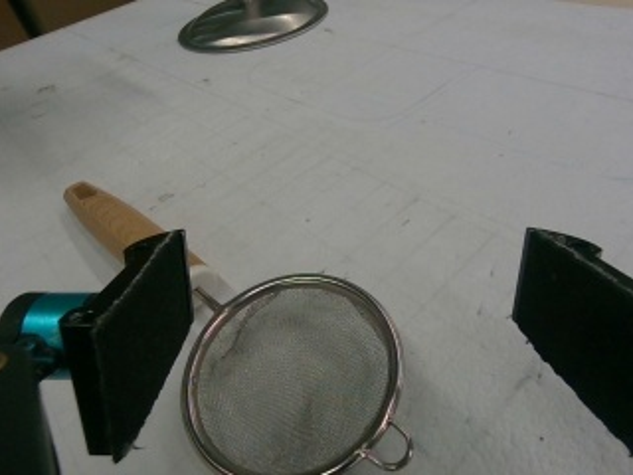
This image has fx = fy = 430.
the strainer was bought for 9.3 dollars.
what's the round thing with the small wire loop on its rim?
it's a mesh strainer.

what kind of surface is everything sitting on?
it's a whitish flat surface with some scuffs and faint marks.

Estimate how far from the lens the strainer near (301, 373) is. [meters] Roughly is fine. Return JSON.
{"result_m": 0.14}

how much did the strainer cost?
9.3 dollars

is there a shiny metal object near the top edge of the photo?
yes, there's a shiny round metal object partly in view at the top.

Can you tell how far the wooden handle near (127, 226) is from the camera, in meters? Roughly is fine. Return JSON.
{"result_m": 0.19}

